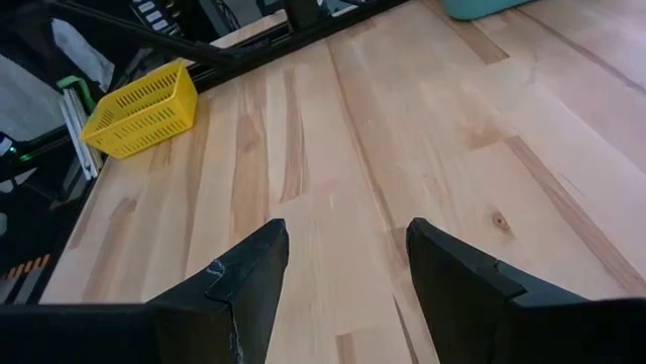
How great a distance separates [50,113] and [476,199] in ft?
10.202

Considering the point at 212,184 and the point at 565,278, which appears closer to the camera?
the point at 565,278

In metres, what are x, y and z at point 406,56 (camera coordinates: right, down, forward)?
(0.099, -0.143, 0.382)

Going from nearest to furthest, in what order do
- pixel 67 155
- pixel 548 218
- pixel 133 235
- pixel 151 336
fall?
1. pixel 151 336
2. pixel 548 218
3. pixel 133 235
4. pixel 67 155

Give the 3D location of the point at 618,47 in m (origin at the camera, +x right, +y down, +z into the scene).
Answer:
(0.253, -0.112, 0.277)

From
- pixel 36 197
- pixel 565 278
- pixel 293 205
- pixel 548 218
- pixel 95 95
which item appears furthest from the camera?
pixel 36 197

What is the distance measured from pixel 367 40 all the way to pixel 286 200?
0.259 m

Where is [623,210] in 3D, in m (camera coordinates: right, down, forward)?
(0.184, 0.019, 0.198)

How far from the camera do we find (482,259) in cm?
7.7

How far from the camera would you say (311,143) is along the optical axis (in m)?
0.346

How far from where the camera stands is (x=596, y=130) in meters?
0.237

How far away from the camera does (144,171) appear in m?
0.436

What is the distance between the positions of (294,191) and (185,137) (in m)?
0.229

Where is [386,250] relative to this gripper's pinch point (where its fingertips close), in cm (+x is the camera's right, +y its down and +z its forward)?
(3.7, 3.3, 13.0)

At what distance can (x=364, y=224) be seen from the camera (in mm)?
260

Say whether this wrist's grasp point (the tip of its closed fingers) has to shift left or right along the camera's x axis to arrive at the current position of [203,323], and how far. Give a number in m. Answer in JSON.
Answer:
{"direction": "left", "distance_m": 0.027}

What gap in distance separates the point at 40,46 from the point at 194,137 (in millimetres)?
244

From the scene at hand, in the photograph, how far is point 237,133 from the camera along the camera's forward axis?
41.0 centimetres

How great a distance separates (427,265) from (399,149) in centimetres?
21.6

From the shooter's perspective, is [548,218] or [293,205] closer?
[548,218]

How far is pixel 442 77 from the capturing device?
336 mm

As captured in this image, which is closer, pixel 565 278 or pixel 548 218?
pixel 565 278

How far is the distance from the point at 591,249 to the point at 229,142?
1.166 ft

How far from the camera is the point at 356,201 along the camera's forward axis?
276 millimetres

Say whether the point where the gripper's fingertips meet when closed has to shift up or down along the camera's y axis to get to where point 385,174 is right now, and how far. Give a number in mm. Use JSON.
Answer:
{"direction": "up", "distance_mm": 23}

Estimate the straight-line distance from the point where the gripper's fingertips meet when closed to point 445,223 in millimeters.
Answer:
149

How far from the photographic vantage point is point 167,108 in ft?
1.401
